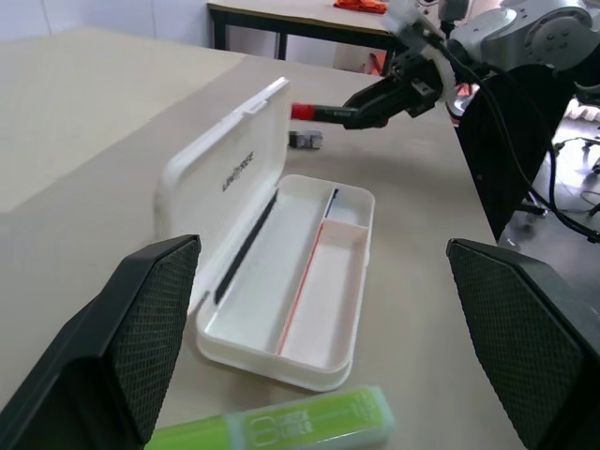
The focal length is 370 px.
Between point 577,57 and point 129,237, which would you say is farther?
point 577,57

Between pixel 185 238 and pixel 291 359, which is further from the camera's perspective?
pixel 291 359

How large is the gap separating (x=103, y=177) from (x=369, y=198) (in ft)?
0.796

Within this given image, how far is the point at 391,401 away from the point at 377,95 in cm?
29.4

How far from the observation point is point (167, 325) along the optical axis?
0.257 feet

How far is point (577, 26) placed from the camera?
32.3 centimetres

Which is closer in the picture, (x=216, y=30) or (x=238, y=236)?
(x=238, y=236)

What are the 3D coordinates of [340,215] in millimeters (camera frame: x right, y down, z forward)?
(37, -10, 315)

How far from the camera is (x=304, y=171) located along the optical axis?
37.9cm

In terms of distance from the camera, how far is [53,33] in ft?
2.358

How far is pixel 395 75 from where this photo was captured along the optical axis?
36.1 cm

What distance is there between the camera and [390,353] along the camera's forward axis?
0.210 meters

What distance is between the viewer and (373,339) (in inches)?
8.49

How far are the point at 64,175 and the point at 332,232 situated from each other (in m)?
0.247

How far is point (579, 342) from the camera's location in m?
0.058

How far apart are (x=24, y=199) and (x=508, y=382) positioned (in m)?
0.350

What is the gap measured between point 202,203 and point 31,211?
18.6 cm

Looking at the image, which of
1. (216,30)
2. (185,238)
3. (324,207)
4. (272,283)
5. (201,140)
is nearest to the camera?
(185,238)

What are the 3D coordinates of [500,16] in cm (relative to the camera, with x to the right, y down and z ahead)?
(19.6, -20.3, 35.0)

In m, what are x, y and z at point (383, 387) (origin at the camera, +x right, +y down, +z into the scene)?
(0.046, 0.084, 0.192)

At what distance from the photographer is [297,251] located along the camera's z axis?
0.271 metres

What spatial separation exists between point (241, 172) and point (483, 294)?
17.6 cm

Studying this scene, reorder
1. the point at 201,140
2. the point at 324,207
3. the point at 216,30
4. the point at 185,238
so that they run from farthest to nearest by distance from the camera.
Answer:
1. the point at 216,30
2. the point at 324,207
3. the point at 201,140
4. the point at 185,238
